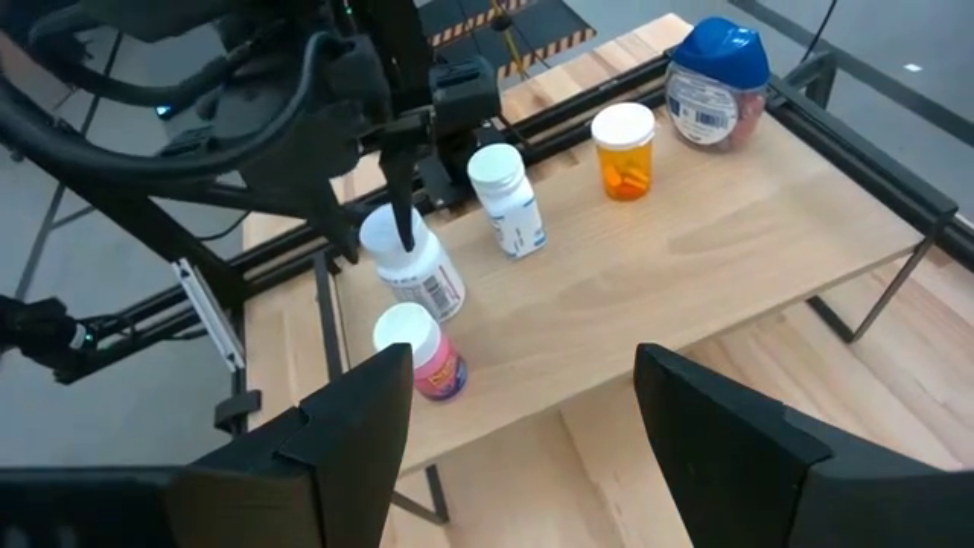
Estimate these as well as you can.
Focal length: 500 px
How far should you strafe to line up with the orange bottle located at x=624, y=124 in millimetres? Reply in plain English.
For the orange bottle located at x=624, y=124: 94 mm right.
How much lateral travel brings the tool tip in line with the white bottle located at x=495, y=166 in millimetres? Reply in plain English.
2 mm left, approximately.
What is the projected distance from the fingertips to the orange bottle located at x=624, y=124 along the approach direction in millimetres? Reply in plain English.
The orange bottle located at x=624, y=124: 287 mm.
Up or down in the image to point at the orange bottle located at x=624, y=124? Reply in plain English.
Up in the wrist-cam view.
